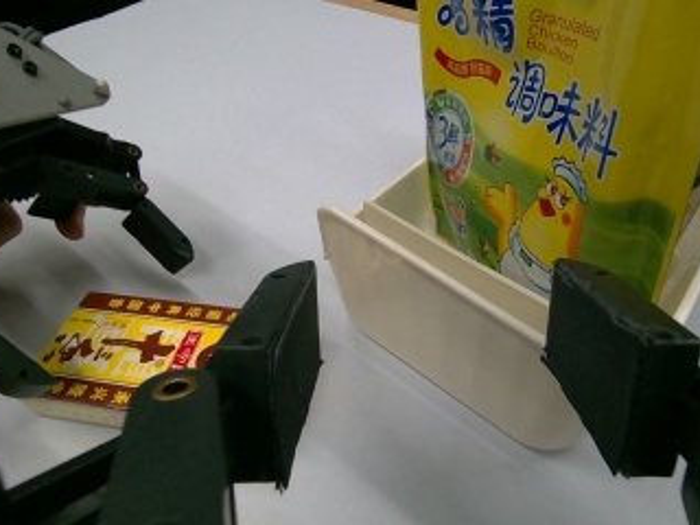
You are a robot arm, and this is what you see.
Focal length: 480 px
[request] If you measured straight from pixel 156,456 to pixel 504,399 with a ruler, what would you get? Use metres. Use a full sentence.
[reply] The straight-line distance between pixel 156,456 and pixel 504,399 is 0.146 metres.
[request] If you measured straight from pixel 423,206 to pixel 47,197 with a ruler, what would you get? Use metres. Use a full sentence.
[reply] The straight-line distance between pixel 423,206 and pixel 47,197 is 0.192 metres.
[request] If you measured straight from pixel 57,243 to pixel 9,375 with a ruler, what would you get? Use metres. Use a full sentence.
[reply] The straight-line distance between pixel 57,243 and pixel 9,375 is 0.155 metres.
[request] So which is further, pixel 156,456 or pixel 362,235? Use a full sentence.
[reply] When pixel 156,456 and pixel 362,235 are compared by camera distance, the farther is pixel 362,235.
[request] Of the two, pixel 9,375 and pixel 47,197, which is closest to the camera? Use a full sentence.
[reply] In the comparison between pixel 9,375 and pixel 47,197, the closer to the camera is pixel 9,375.
